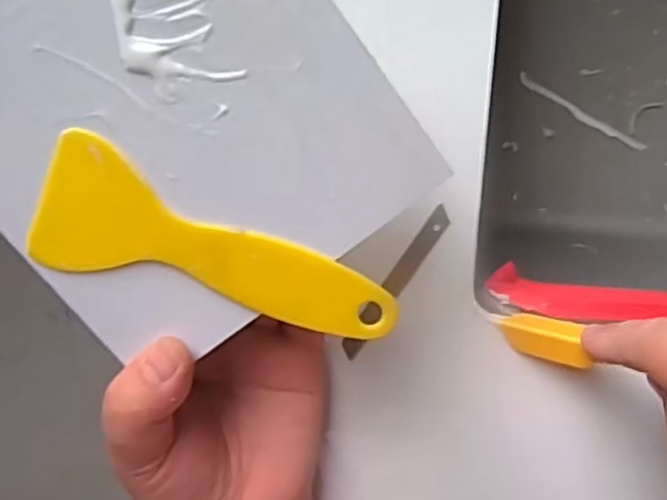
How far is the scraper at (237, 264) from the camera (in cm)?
24.1
